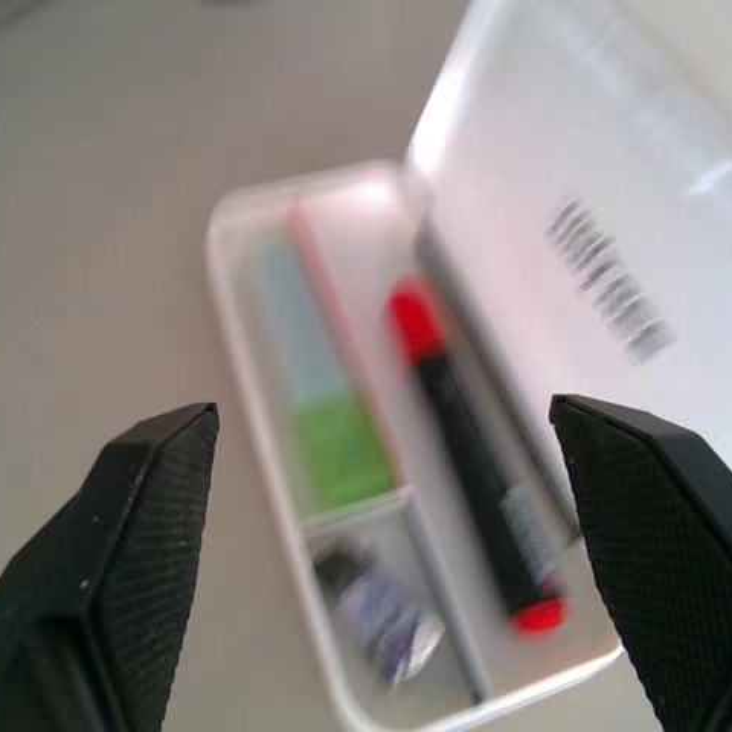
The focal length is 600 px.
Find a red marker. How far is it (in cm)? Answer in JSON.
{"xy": [522, 565], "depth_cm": 17.9}
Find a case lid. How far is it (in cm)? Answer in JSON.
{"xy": [630, 263], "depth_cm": 16.3}
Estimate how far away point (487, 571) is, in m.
0.188
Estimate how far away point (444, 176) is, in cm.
24.0
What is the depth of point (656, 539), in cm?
7.2
